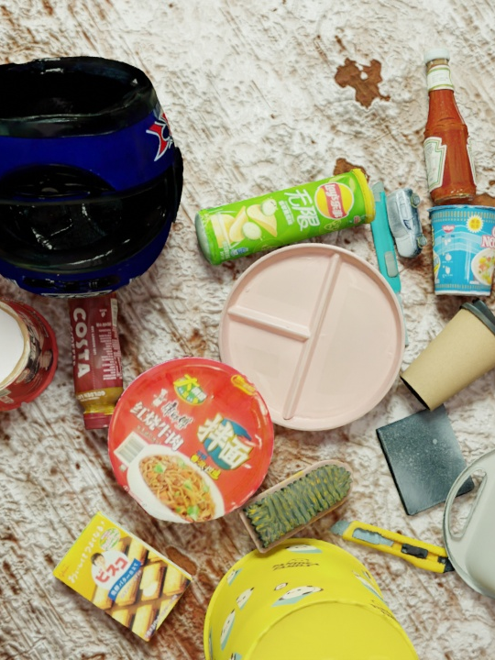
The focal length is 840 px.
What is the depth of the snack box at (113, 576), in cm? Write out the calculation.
Opposite edges: (74, 541), (171, 610)
Real size across the view ~ 14.0 cm
Size in pixels = sqrt((171 - 74)**2 + (610 - 541)**2) = 119 px
Depth = focal length * real size / size in pixels = 840 * 14.0 / 119 = 98.8 cm
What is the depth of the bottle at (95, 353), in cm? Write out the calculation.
Opposite edges: (92, 297), (102, 428)
Real size across the view ~ 15.8 cm
Size in pixels = sqrt((102 - 92)**2 + (428 - 297)**2) = 131 px
Depth = focal length * real size / size in pixels = 840 * 15.8 / 131 = 101.3 cm
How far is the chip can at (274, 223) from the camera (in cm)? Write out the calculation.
Opposite edges: (197, 240), (373, 193)
Real size across the view ~ 22.7 cm
Size in pixels = sqrt((373 - 197)**2 + (240 - 193)**2) = 182 px
Depth = focal length * real size / size in pixels = 840 * 22.7 / 182 = 104.8 cm
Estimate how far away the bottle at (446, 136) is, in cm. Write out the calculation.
Opposite edges: (432, 50), (455, 204)
Real size across the view ~ 20.4 cm
Size in pixels = sqrt((455 - 432)**2 + (204 - 50)**2) = 156 px
Depth = focal length * real size / size in pixels = 840 * 20.4 / 156 = 109.8 cm
